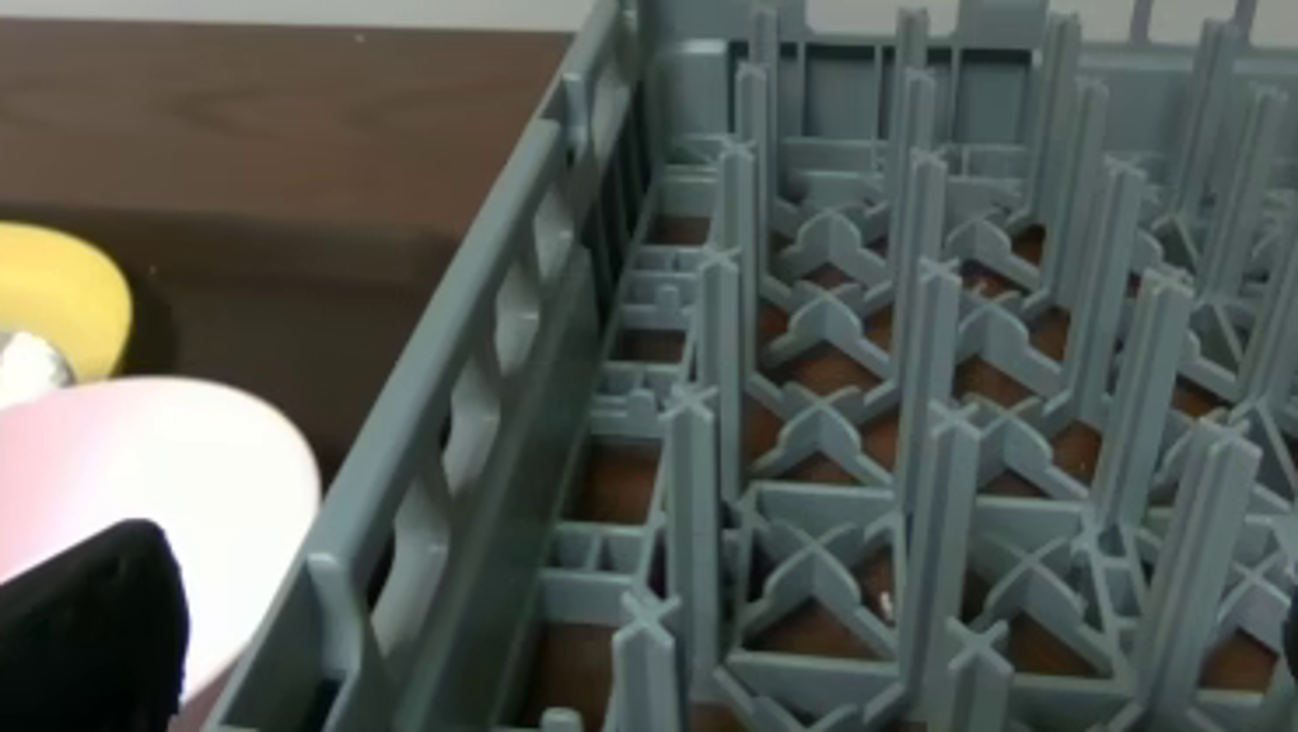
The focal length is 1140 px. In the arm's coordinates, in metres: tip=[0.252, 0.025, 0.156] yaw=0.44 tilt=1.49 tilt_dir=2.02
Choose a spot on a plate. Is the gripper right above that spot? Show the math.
Plate: at (57, 295)
Going straight down, the gripper lands: below the image
Error right in the image ≈ -0.240 m
Error up in the image ≈ 0.261 m
Image right, in the arm's axes = (cos(yaw), sin(yaw)) = (cos(0.44), sin(0.44)) = (0.905, 0.426)
Image up, in the arm's axes = (-sin(yaw), cos(yaw)) = (-0.426, 0.905)
Move = error right * image right + error up * image up = -0.240 * (0.905, 0.426) + 0.261 * (-0.426, 0.905) = (-0.328, 0.134) m
Goal = tip + move = (0.252, 0.025) + (-0.328, 0.134) = (-0.076, 0.159) m
Distance to move = sqrt((-0.328)^2 + 0.134^2) = 0.354 m
Lined up (within 0.02 m)? 0.354 >= 0.02, so no
